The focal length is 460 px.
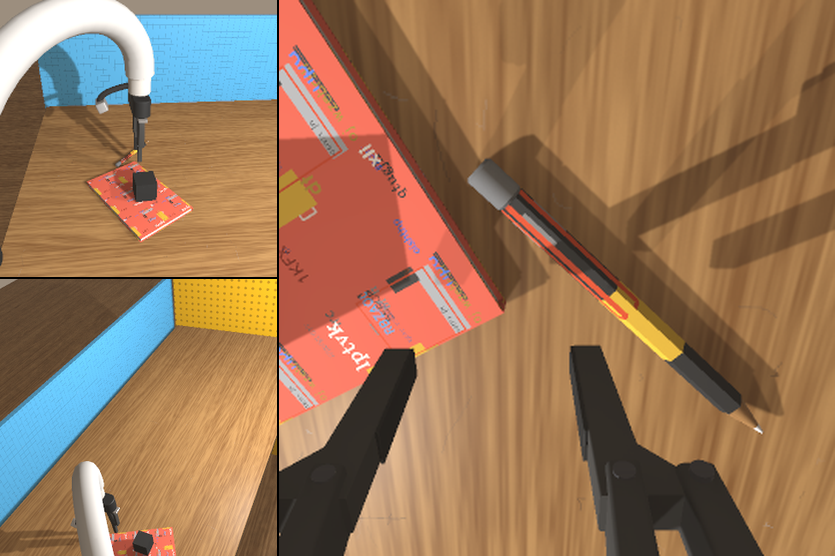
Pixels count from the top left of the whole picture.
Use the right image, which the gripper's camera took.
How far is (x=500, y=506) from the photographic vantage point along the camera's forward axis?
0.667 feet

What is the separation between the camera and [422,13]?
0.13 meters

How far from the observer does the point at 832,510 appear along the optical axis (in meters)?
0.21

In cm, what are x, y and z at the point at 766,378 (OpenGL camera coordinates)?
(7.7, -3.8, -18.0)

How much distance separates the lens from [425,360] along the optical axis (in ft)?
0.57

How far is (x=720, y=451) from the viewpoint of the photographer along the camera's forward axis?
0.19 m

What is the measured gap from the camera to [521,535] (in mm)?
211

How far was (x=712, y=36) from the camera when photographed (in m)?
0.13

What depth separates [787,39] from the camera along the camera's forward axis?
0.14m

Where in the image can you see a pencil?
[607,289]

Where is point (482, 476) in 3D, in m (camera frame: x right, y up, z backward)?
(-0.033, -0.086, -0.197)

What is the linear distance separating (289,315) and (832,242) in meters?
0.19
